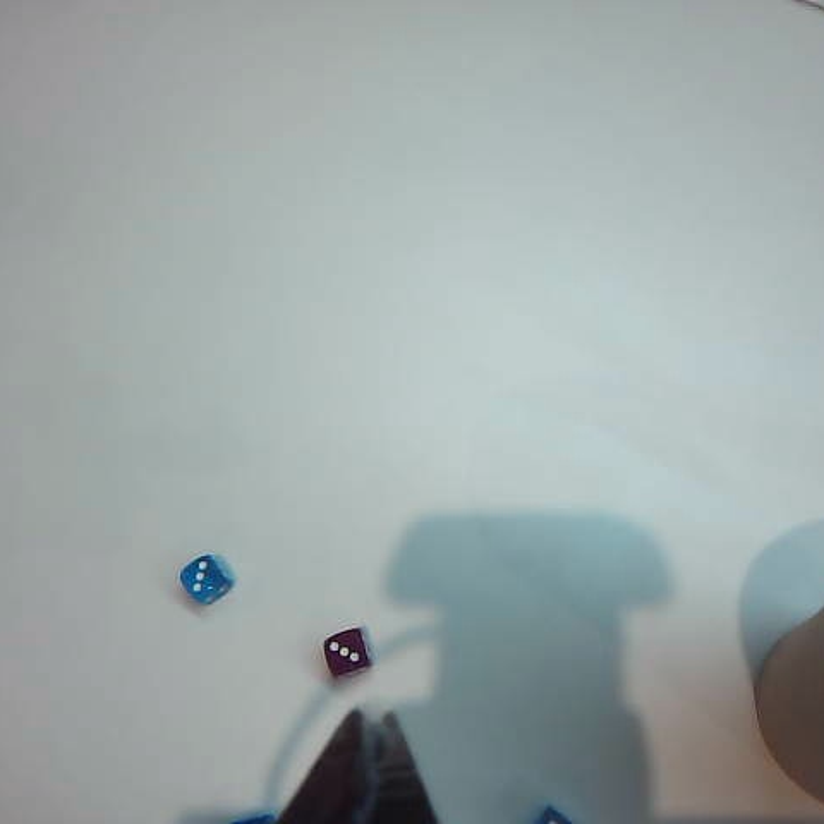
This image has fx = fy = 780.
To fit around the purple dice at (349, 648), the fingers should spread 0.013 metres.
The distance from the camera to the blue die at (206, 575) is 0.248 metres.
